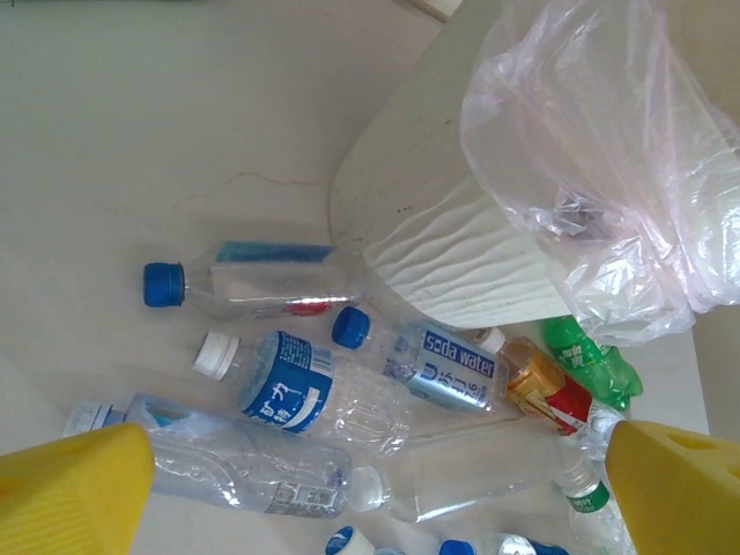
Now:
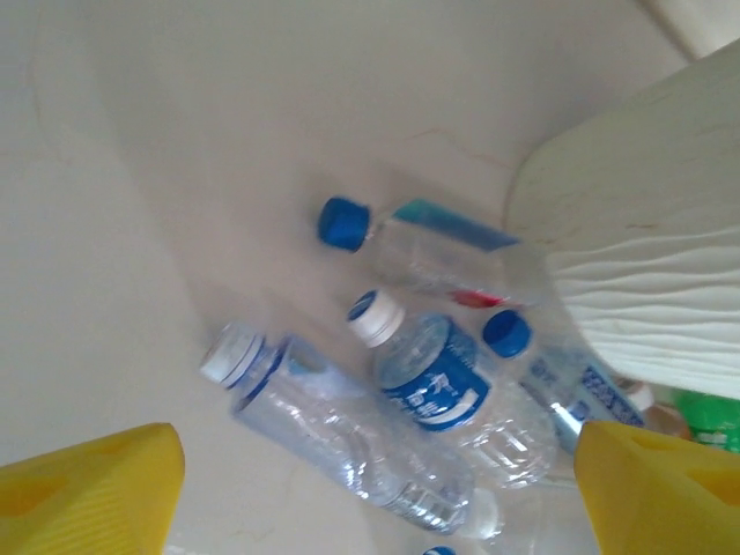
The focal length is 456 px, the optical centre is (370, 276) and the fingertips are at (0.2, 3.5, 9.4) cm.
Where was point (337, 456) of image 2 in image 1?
[202, 484]
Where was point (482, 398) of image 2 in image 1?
[327, 390]
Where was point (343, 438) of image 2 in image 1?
[204, 467]
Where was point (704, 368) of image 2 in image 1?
[495, 305]
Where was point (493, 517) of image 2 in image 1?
[378, 486]
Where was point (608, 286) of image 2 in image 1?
[406, 263]
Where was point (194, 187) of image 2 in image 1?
[13, 294]
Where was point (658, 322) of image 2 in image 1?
[447, 280]
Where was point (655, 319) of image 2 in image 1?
[445, 279]
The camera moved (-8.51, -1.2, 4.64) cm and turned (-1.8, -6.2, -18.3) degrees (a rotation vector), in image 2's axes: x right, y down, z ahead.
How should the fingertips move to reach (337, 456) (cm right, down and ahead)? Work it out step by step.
Match in image 1: (202, 484)
Lens distortion: small
Corrected for the turn = (202, 484) rotated by (1.8, 6.2, 18.3) degrees = (206, 407)
Shift in x = 206 − 337 = -131 px
Pixels from centre = 206 − 370 = -164 px
Depth = (focal length × move right − pixels from centre × move ahead) / shift = (456 × (-8.51) − (-164) × 4.64) / (-131) = (-3880.56 − (-760.96)) / (-131) = -3119.6 / (-131) = 23.8 cm
Right of the camera = (x − centre x) × depth / focal length = (337 − 370) × 23.8 / 456 = -1.7 cm
Down from the camera = (y − centre y) × depth / focal length = (456 − 276) × 23.8 / 456 = 9.4 cm
Offset = (right, down, depth) − fingertips = (-1.7, 9.4, 23.8) − (0.2, 3.5, 9.4) = (-1.9, 5.9, 14.4) cm
Would the fingertips close on that exact spot? no
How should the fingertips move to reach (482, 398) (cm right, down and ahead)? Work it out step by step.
Match in image 1: (327, 390)
Lens distortion: small
Corrected for the turn = (327, 390) rotated by (1.8, 6.2, 18.3) degrees = (345, 363)
Shift in x = 345 − 482 = -137 px
Pixels from centre = 345 − 370 = -25 px
Depth = (focal length × move right − pixels from centre × move ahead) / shift = (456 × (-8.51) − (-25) × 4.64) / (-137) = (-3880.56 − (-116)) / (-137) = -3764.56 / (-137) = 27.5 cm
Right of the camera = (x − centre x) × depth / focal length = (482 − 370) × 27.5 / 456 = 6.8 cm
Down from the camera = (y − centre y) × depth / focal length = (398 − 276) × 27.5 / 456 = 7.4 cm
Offset = (right, down, depth) − fingertips = (6.8, 7.4, 27.5) − (0.2, 3.5, 9.4) = (6.6, 3.9, 18.1) cm
Would the fingertips close on that exact spot? no
